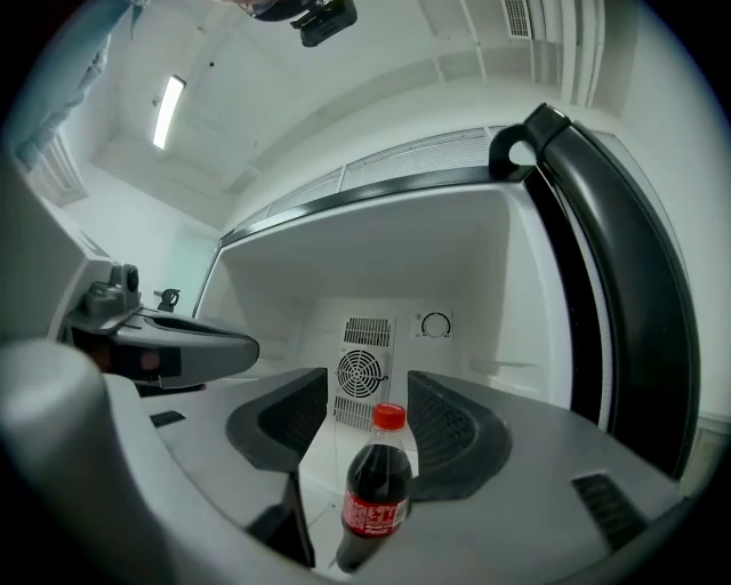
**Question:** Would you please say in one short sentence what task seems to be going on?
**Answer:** A gripper seems to be picking up or placing a bottle of dark drink in a white compartment.

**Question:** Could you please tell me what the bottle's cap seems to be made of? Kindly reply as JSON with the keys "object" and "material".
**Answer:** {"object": "bottle cap", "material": "plastic"}

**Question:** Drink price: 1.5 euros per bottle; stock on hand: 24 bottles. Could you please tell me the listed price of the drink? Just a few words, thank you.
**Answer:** 1.5 euros per bottle

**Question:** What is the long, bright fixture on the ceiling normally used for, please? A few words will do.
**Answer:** Lighting the room

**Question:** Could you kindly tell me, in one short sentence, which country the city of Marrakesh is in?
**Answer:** Marrakesh is in Morocco.

**Question:** distance the round fan grille @ 356,374 and pixel 295,152
Report lengths in mm.
**Answer:** 2844 millimeters.

